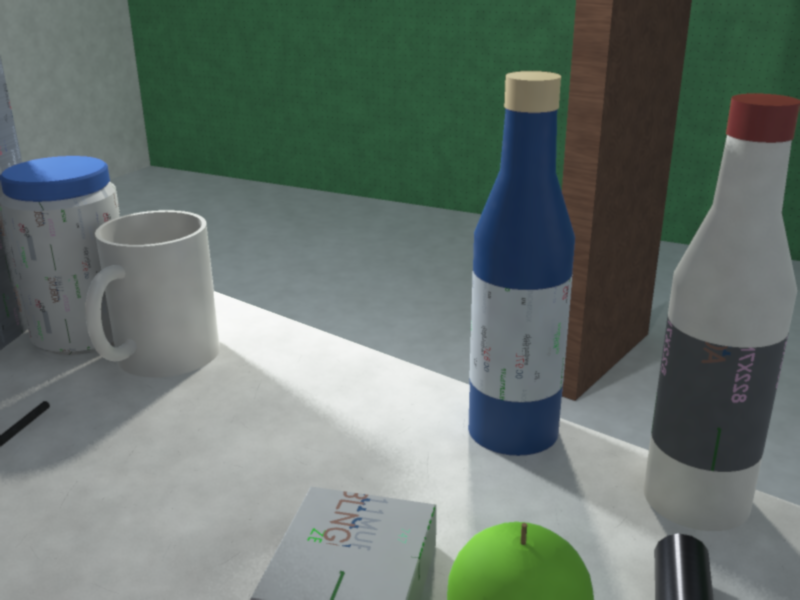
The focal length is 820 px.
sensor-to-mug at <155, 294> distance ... 23 in.
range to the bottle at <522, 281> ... 19 in.
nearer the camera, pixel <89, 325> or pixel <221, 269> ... Pixel <89, 325>.
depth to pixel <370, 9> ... 147 in.
